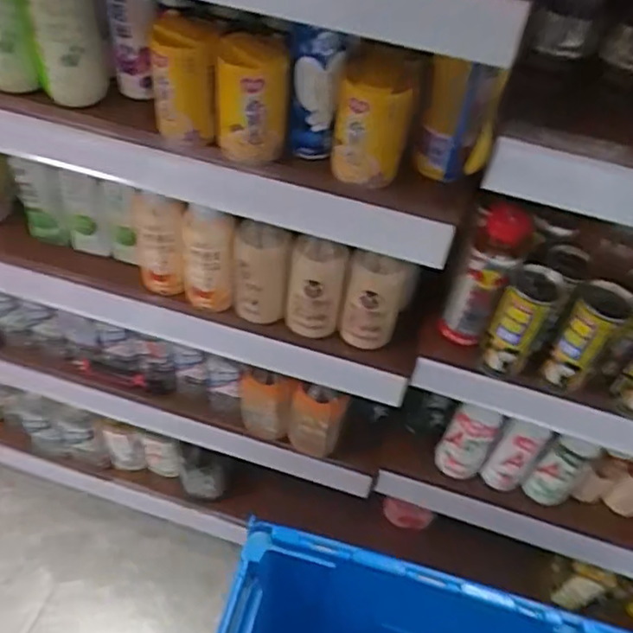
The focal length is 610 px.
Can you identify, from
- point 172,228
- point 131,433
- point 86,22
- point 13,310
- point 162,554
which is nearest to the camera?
point 86,22

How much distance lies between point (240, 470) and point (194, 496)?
154mm

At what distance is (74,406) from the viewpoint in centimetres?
103.8

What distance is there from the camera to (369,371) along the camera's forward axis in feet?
2.45

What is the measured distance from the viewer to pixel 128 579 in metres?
1.21

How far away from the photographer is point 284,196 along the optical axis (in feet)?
1.82

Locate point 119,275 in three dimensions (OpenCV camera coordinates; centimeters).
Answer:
(-26.2, -5.5, 81.6)

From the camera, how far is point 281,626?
2.329 feet

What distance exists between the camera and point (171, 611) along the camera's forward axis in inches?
46.20

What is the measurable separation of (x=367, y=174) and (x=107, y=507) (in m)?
0.97

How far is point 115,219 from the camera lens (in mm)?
757

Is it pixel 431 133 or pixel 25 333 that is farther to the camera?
pixel 25 333

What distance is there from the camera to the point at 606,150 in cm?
46.9

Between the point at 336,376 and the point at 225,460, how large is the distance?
377 millimetres

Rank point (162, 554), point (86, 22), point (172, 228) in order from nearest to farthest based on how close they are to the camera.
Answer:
point (86, 22)
point (172, 228)
point (162, 554)

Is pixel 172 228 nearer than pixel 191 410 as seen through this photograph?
Yes

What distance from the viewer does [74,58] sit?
0.58 meters

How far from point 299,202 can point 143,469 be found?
0.81 meters

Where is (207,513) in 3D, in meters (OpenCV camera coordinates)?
(-0.210, 0.381, 1.187)

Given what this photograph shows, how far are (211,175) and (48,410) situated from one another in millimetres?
691

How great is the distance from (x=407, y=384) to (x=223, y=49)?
0.41 meters

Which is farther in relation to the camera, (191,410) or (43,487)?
(43,487)

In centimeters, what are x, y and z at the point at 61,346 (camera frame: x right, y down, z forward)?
(-42.7, 5.0, 102.7)
